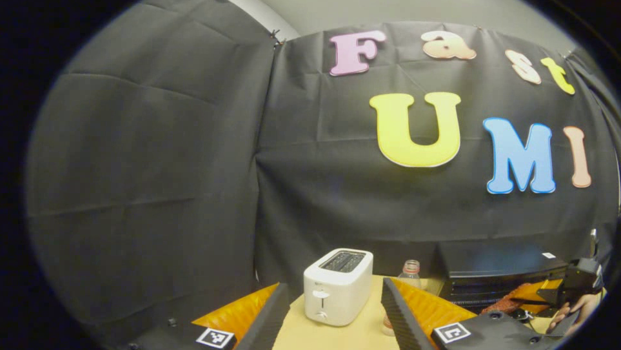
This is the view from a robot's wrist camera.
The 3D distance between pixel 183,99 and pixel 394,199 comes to 91 centimeters.
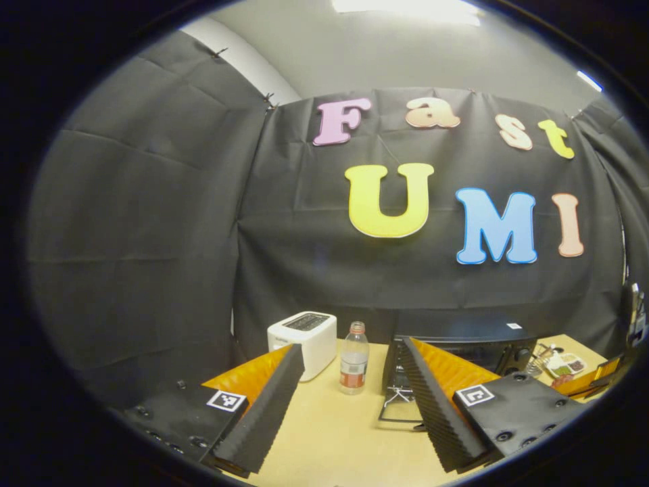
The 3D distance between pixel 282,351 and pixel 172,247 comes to 78 centimeters.
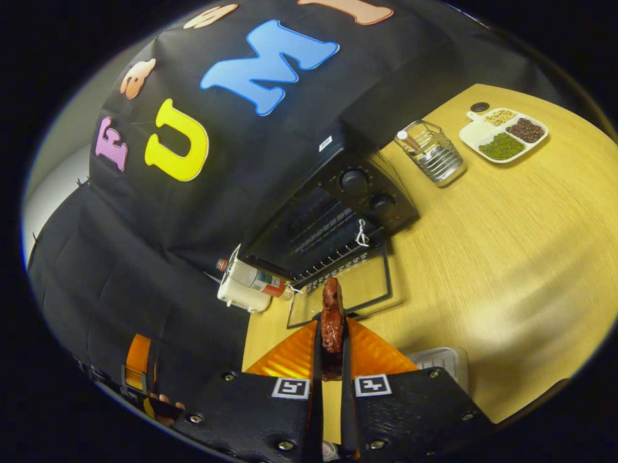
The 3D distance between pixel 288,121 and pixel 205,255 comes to 80 centimeters.
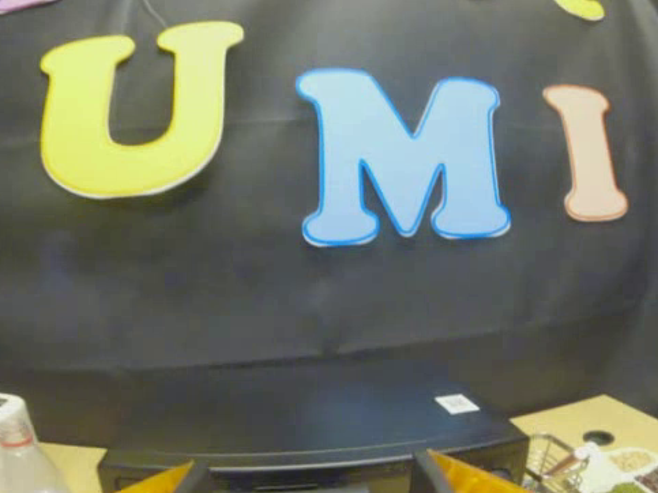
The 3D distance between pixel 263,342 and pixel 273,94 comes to 34 centimeters.
